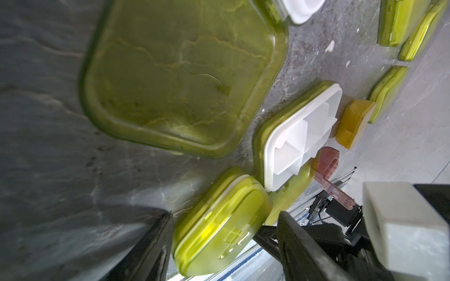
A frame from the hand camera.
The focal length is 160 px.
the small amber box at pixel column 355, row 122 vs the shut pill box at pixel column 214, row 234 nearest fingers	shut pill box
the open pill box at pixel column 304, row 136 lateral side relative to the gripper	right
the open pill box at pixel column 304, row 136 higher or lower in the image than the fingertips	higher
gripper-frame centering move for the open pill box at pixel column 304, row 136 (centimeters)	right 6.1; up 3.2
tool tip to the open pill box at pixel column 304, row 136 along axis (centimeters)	4.4
